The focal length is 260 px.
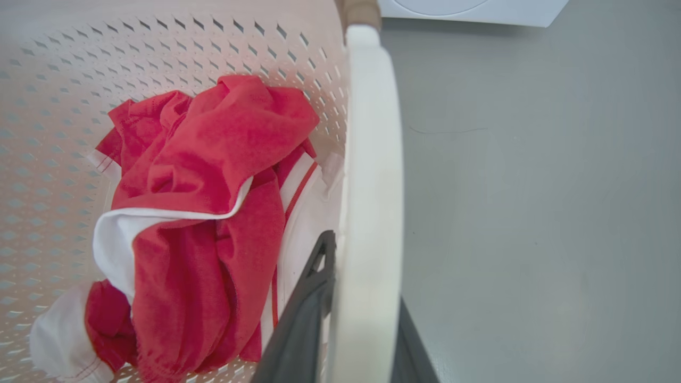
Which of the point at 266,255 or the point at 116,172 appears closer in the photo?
the point at 266,255

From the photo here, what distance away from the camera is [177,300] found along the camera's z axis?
0.111 metres

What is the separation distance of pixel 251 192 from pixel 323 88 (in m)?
0.066

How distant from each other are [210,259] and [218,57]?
10.5cm

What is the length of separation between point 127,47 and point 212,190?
4.25 inches

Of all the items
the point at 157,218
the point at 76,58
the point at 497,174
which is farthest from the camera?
the point at 497,174

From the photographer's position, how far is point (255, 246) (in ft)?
0.413

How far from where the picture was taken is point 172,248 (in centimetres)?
11.1

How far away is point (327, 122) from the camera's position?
0.159 m

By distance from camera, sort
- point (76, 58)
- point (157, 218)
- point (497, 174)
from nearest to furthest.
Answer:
point (157, 218)
point (76, 58)
point (497, 174)

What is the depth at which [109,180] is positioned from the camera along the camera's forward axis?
0.229m

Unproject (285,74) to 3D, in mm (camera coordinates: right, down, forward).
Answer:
(-29, -63, 137)

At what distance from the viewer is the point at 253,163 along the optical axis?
0.111 metres

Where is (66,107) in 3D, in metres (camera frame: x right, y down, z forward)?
(-0.194, -0.061, 0.174)

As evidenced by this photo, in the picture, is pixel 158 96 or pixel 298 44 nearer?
pixel 298 44

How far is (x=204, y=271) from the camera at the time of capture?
12.3 centimetres

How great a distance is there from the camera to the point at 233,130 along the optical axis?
10.9 centimetres

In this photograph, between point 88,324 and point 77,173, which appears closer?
point 88,324

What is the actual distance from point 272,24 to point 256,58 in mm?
25

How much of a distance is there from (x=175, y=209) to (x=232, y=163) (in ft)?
0.093

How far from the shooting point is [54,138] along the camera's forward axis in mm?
179

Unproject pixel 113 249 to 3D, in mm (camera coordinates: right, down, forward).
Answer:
(-97, 24, 109)
